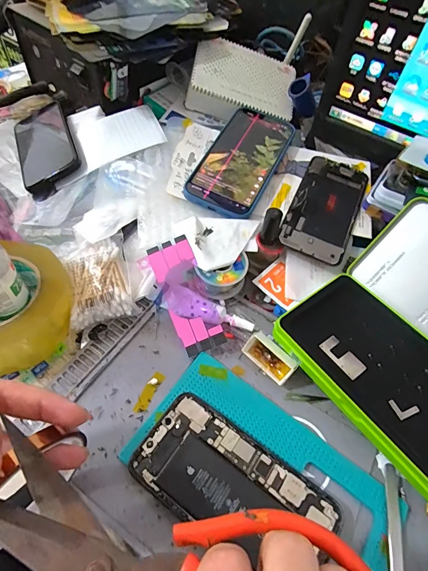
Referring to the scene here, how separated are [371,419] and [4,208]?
422 millimetres

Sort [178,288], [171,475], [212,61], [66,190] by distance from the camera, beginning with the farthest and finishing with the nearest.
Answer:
[212,61] → [66,190] → [178,288] → [171,475]

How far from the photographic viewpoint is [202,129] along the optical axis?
1.417 ft

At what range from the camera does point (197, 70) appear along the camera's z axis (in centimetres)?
43.4

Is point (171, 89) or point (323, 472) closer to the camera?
point (323, 472)

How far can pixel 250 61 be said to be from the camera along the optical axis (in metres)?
0.467

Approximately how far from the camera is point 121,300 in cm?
33.2

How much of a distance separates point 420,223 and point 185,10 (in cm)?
37.9

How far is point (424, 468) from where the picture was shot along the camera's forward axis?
252 mm

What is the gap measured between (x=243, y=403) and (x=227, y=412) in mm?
15

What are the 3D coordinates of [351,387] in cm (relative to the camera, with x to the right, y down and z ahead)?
(11.5, 8.5, 28.9)

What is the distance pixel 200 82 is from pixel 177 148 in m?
0.097

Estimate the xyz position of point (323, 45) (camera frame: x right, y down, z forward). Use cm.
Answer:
(16.2, -35.7, 51.5)

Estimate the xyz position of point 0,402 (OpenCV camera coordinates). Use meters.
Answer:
(-0.127, 0.070, 0.206)

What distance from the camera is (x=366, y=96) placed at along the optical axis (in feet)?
1.314

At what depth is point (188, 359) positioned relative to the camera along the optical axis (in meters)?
0.317

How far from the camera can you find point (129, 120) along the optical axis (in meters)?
0.431

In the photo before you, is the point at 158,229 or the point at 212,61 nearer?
the point at 158,229

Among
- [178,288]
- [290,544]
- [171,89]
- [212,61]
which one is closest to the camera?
[290,544]

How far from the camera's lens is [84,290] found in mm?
326

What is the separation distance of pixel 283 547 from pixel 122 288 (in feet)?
0.826

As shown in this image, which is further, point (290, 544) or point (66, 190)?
point (66, 190)

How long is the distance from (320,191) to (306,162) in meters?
0.050
